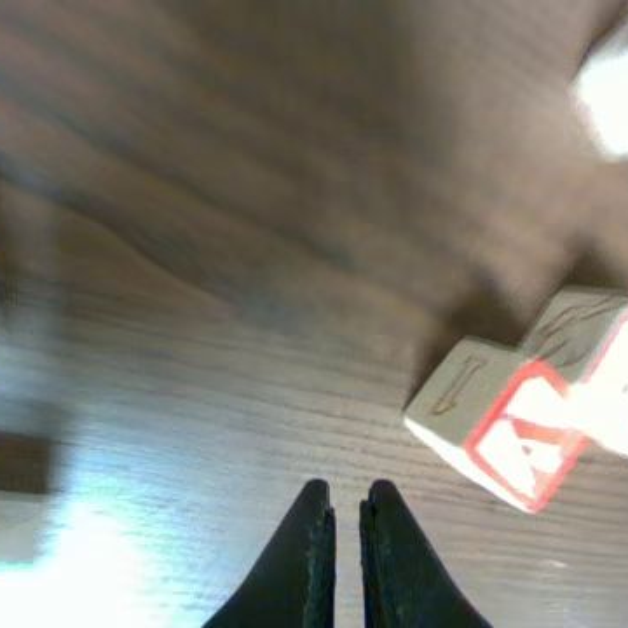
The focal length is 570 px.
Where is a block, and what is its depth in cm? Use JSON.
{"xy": [489, 409], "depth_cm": 13.7}
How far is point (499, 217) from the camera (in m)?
0.166
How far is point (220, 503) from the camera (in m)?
0.143
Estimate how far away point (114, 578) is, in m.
0.135
